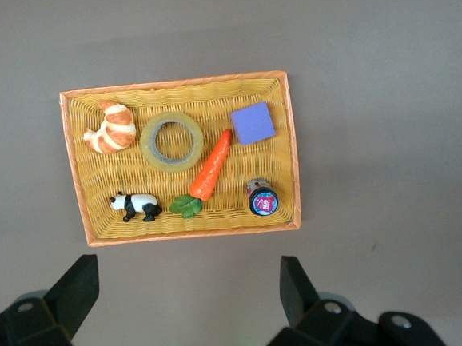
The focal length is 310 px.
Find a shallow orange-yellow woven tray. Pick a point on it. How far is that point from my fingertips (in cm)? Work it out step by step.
Where the fingertips would meet: at (189, 274), depth ~ 16.4 cm
Shallow orange-yellow woven tray: at (77, 161), depth ~ 55.9 cm
Ahead = object depth - fingertip depth = 55.9 - 16.4 = 39.5 cm
Right of the fingertips ~ -22.6 cm
Down from the fingertips ~ -5.5 cm
Total distance = sqrt(ahead**2 + right**2 + down**2) = sqrt(39.5**2 + (-22.6)**2 + (-5.5)**2) = 45.8 cm
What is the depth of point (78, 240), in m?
0.634
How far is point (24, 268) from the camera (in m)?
0.643
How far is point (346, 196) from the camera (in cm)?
61.9
